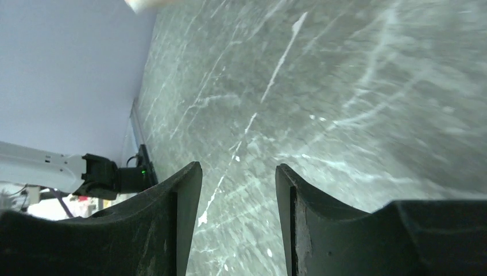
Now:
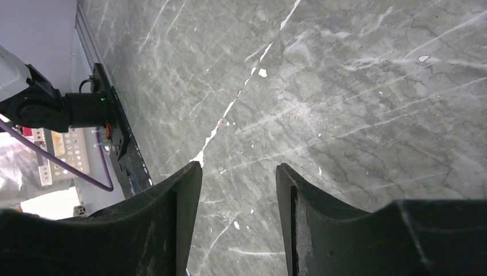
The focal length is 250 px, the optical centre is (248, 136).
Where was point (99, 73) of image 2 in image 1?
[142, 152]
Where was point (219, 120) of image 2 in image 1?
[215, 188]
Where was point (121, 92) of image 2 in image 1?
[157, 166]
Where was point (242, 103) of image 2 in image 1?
[228, 177]
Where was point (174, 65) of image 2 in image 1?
[191, 150]
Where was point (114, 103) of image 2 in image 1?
[151, 174]
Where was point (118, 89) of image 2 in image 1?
[155, 164]
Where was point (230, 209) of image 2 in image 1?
[222, 255]
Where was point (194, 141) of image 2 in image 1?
[201, 204]
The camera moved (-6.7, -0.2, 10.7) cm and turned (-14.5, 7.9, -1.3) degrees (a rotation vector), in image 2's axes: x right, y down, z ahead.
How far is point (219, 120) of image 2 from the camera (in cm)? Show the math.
Match in image 1: (215, 188)
Lens distortion: small
Corrected for the turn = (215, 188) rotated by (14.5, -7.9, 1.3) degrees = (179, 123)
Parallax in x = 179 - 219 = -40 px
Pixels from centre = 179 - 248 = -69 px
Depth = (focal length * move right - pixels from centre * move ahead) / parallax = (250 * (-6.7) - (-69) * 10.7) / (-40) = (-1675 - (-738.3)) / (-40) = -936.7 / (-40) = 23.4 cm
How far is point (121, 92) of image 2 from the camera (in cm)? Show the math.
Match in image 1: (157, 166)
Lens distortion: small
Corrected for the turn = (157, 166) rotated by (14.5, -7.9, 1.3) degrees = (115, 100)
Parallax in y = 100 - 92 = 8 px, too small to triangulate
Depth by eye ≈ 42.6 cm
